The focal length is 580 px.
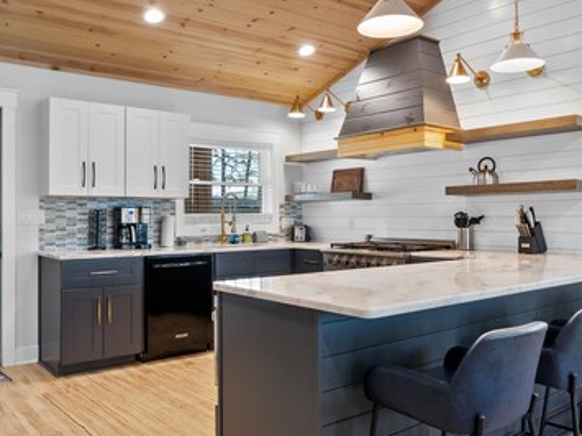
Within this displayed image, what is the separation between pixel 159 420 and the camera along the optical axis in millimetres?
3511

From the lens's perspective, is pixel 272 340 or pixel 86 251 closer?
pixel 272 340

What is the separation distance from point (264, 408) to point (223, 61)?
3889 mm

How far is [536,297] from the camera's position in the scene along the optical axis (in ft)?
10.3

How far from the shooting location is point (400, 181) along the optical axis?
551 cm

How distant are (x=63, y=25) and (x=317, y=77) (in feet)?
8.82

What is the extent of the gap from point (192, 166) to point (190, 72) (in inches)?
38.8

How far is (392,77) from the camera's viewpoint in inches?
183

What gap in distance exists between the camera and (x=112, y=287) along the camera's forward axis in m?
4.61

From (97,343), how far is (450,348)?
3.01 m

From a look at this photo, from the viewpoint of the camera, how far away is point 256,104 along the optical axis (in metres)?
6.38

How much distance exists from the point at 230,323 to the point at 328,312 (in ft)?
2.14

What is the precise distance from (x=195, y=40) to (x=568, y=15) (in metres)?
2.96

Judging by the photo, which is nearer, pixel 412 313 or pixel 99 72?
pixel 412 313

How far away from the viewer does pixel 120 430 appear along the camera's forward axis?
11.0 feet

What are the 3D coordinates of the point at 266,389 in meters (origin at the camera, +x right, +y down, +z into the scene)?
(-0.10, 0.68, 2.28)

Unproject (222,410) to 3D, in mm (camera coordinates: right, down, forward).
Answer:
(-305, 852, 2547)

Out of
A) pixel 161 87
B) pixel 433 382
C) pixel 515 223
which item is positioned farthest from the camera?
pixel 161 87

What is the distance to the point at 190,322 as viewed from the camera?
16.6 feet

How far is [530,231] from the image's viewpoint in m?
4.25

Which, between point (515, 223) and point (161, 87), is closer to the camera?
point (515, 223)

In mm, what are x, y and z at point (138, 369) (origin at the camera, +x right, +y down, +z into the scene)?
(-1231, 1223, 4637)

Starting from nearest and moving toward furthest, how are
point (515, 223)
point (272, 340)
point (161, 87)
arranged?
point (272, 340) < point (515, 223) < point (161, 87)
